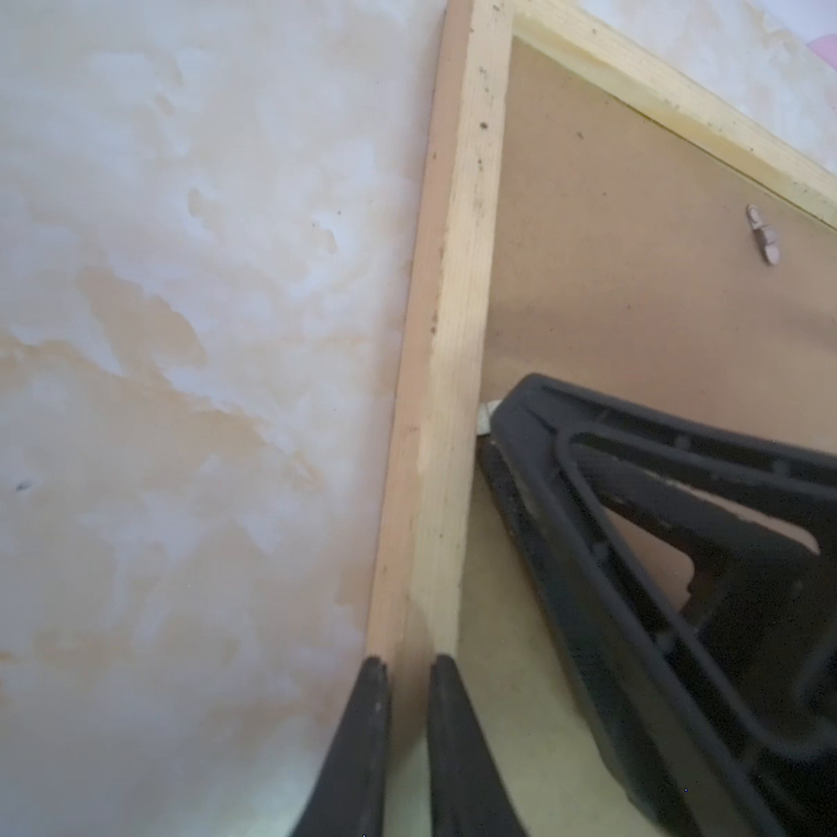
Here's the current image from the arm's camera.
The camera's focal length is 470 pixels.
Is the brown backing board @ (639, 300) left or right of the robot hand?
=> Pretty sure it's right.
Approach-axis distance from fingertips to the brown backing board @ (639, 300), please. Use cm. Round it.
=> 9 cm along the approach axis.
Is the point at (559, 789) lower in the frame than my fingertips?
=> Yes.
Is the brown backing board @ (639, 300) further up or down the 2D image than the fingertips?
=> In the 2D image, the brown backing board @ (639, 300) appears further up.
